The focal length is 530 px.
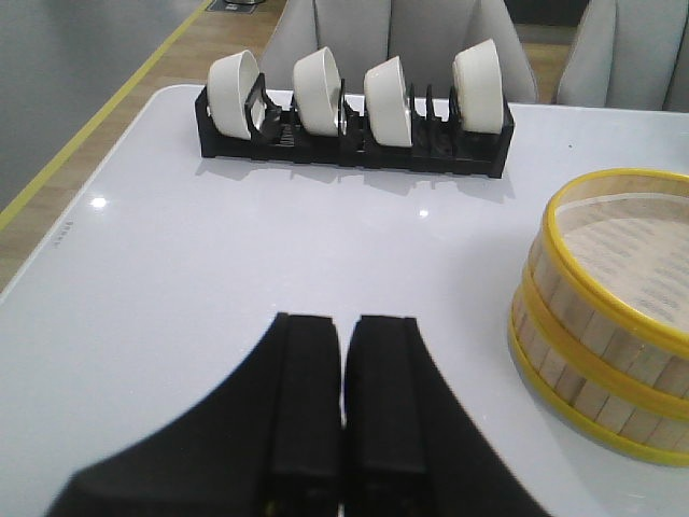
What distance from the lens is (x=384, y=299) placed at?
52.8cm

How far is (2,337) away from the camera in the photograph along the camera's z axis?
47.4 centimetres

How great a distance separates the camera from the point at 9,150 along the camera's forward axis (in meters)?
1.903

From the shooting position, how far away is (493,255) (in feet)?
1.920

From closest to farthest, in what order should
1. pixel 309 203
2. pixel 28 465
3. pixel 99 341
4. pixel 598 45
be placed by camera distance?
pixel 28 465, pixel 99 341, pixel 309 203, pixel 598 45

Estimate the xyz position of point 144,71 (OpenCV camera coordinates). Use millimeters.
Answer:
(-1082, -878, 2866)

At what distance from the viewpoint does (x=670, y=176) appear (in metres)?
0.407

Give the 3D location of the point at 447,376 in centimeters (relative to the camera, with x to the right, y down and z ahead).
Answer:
(8.9, 12.4, 46.2)

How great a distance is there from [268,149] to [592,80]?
61.4 centimetres

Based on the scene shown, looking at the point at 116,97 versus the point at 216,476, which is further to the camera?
the point at 116,97

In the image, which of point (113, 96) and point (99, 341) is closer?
point (99, 341)

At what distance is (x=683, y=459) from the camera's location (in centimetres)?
39.4

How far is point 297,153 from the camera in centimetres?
70.7

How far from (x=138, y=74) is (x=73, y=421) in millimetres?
2760

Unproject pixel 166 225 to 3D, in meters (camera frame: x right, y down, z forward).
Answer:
(-0.204, -0.010, 0.604)

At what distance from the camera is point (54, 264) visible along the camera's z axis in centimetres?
54.8

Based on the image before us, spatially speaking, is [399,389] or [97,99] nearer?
[399,389]

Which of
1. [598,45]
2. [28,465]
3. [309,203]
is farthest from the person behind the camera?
[598,45]

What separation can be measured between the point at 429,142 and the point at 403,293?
10.65 inches

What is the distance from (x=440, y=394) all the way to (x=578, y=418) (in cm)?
38.7

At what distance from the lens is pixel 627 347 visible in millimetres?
359

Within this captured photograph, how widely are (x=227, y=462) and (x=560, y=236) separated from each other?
37.3 centimetres

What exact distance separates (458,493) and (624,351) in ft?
1.136
